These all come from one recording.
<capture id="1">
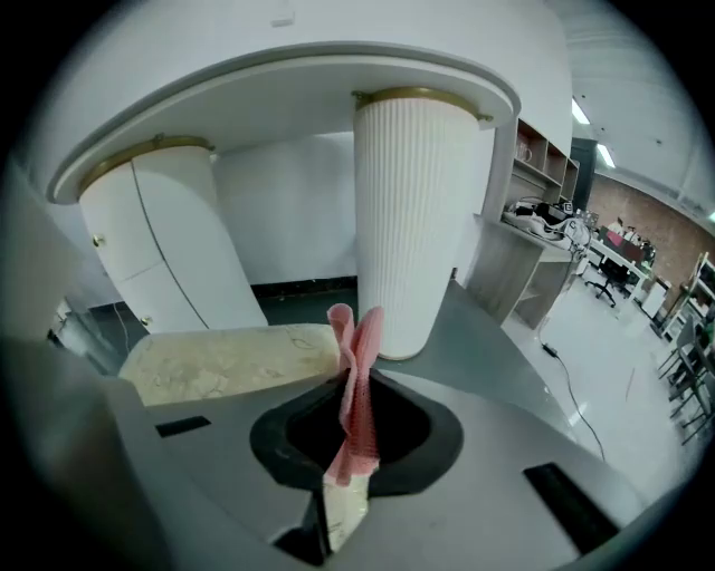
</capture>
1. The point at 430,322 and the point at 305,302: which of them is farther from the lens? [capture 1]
Checking the point at 430,322 against the point at 305,302, the farther from the camera turns out to be the point at 305,302.
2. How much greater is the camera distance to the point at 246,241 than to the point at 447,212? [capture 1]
Compared with the point at 447,212, the point at 246,241 is farther from the lens by 0.416 m.
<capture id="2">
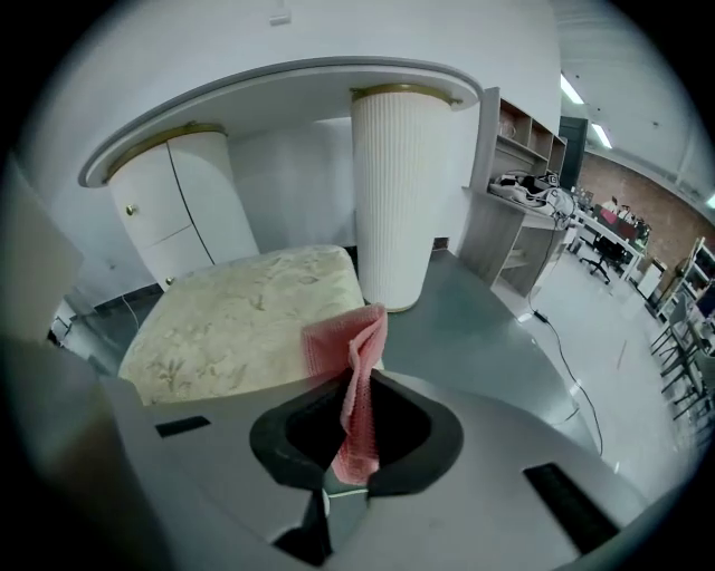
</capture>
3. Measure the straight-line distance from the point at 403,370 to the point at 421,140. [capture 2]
The point at 421,140 lies at a distance from the point at 403,370 of about 0.645 m.
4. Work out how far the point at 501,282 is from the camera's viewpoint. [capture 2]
In camera coordinates, the point at 501,282 has a depth of 1.242 m.
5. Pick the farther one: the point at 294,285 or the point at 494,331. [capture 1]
Depth comparison of the point at 294,285 and the point at 494,331: the farther is the point at 294,285.
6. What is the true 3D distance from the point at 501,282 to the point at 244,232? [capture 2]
A straight line from the point at 501,282 to the point at 244,232 would be 1.824 m long.
